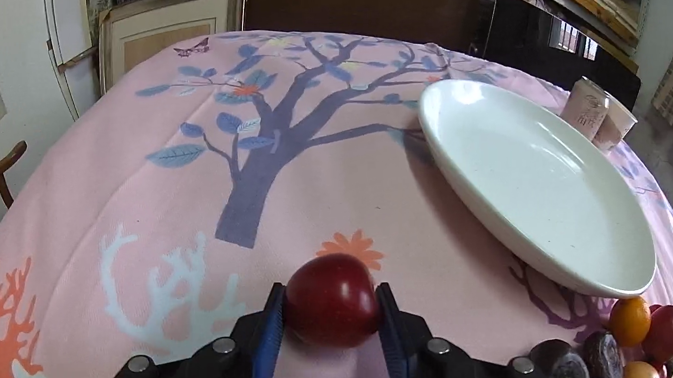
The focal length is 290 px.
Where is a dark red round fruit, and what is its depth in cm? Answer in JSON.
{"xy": [330, 306], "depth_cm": 9.8}
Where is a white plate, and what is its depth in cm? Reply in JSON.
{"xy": [526, 173], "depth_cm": 20.5}
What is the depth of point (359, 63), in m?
0.316
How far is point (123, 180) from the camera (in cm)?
16.0
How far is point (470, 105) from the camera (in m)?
0.245
